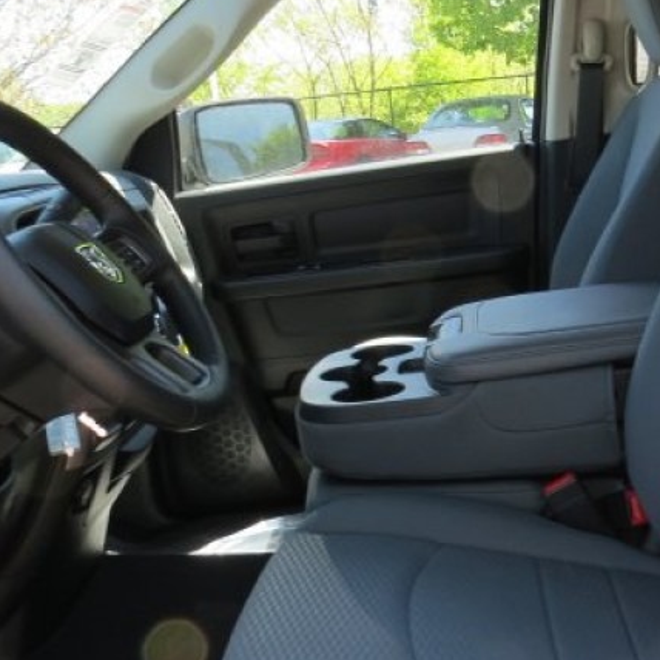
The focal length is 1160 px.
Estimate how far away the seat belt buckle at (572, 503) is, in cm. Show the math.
Edge pixels: (559, 474), (604, 534)
True size ≈ 11.9 cm
Apparent size = √((604 - 559)² + (534 - 474)²) = 75 px
Depth = focal length · true size / apparent size = 1160 · 11.9 / 75 = 184.1 cm
